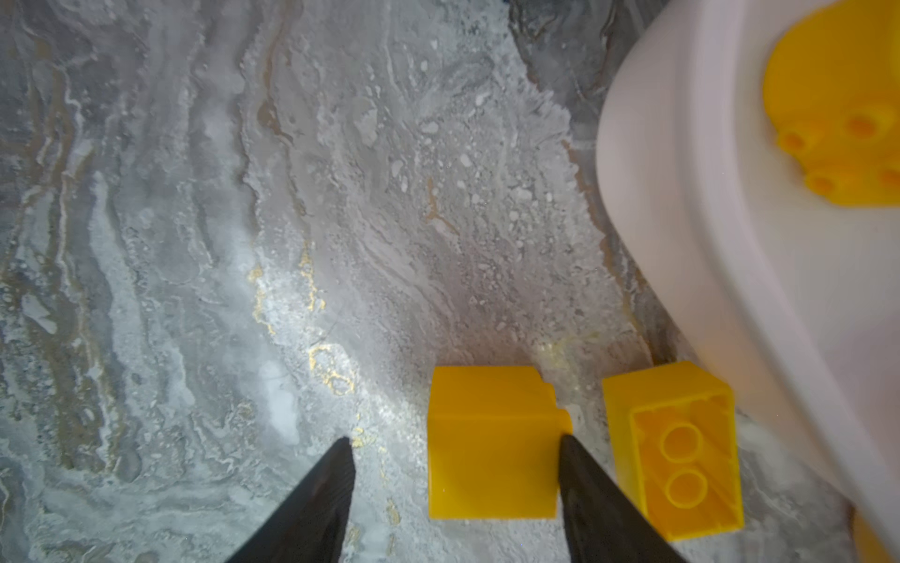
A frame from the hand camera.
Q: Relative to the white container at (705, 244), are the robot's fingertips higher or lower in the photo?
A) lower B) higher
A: A
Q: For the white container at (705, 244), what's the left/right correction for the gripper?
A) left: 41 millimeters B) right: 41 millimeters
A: B
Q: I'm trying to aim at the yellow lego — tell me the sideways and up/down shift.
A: right: 12 millimeters, then up: 8 millimeters
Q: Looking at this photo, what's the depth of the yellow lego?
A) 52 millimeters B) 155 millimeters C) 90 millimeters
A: C
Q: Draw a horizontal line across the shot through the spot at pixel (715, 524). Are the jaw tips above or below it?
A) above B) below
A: A
